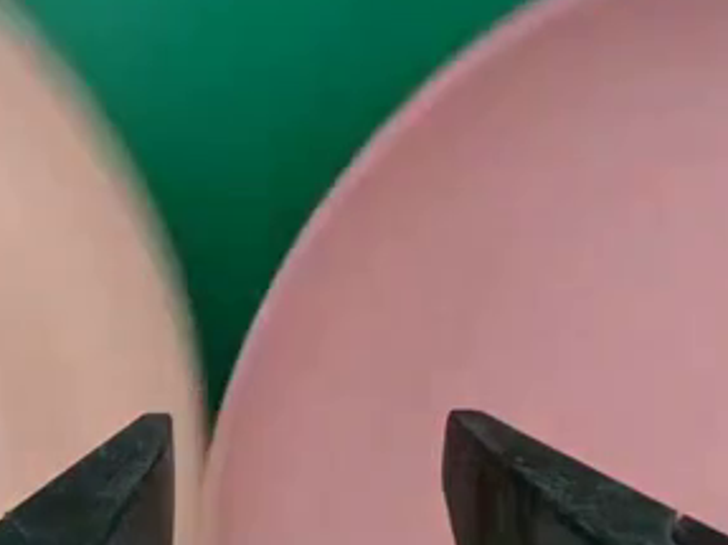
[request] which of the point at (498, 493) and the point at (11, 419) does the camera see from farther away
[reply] the point at (11, 419)
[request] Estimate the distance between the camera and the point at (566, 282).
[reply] 15.5 cm
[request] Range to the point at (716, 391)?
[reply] 17.0 cm
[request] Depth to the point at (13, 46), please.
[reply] 13.0 cm
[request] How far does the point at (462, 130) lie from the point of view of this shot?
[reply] 13.6 cm
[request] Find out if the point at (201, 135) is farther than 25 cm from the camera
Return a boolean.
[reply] false
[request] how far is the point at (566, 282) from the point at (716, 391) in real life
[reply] 4.1 cm
